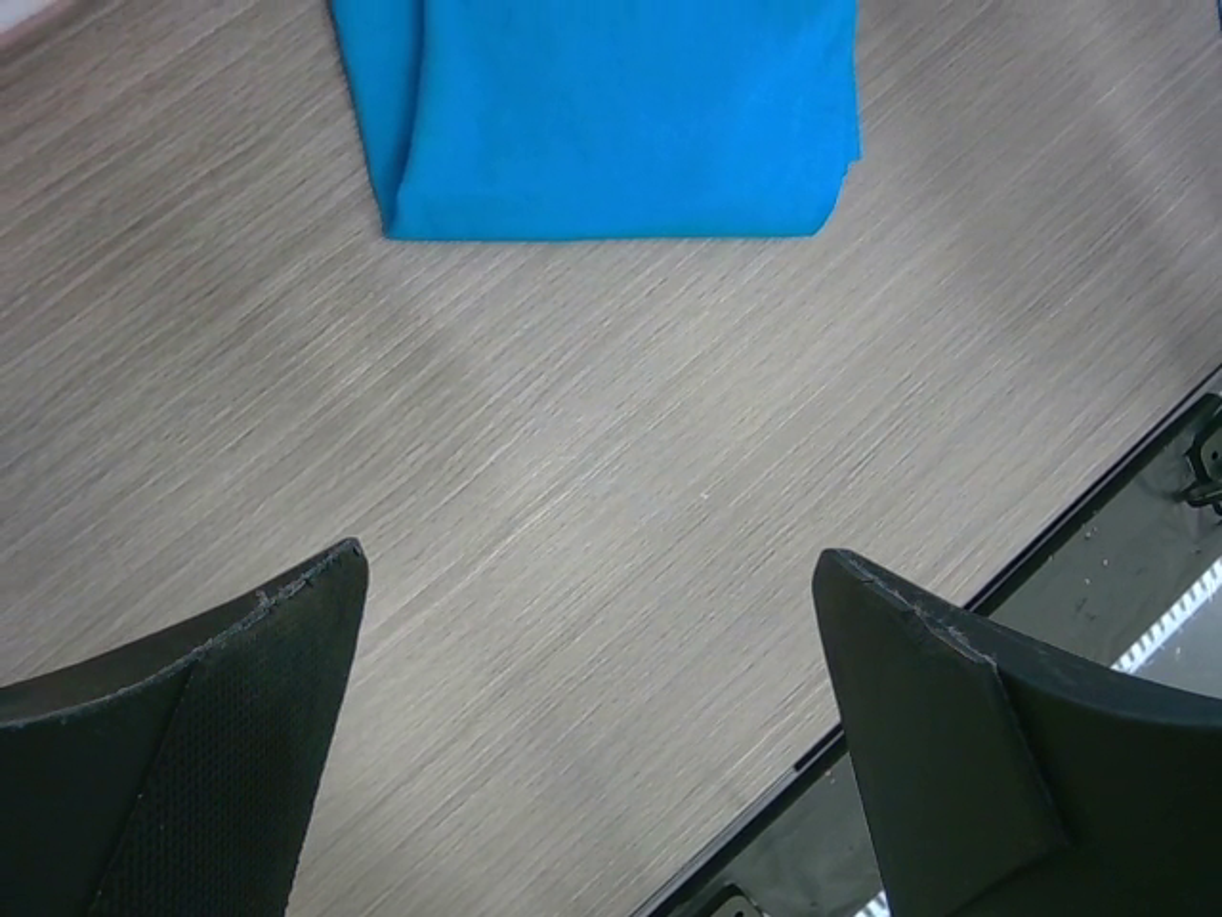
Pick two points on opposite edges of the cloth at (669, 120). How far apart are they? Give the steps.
Real span ≈ 22.8 cm
Endpoints: (358, 120), (856, 120)
Apparent span = 856 - 358 = 498 px
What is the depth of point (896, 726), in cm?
10.9
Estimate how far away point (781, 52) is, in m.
0.332
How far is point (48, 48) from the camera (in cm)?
27.3
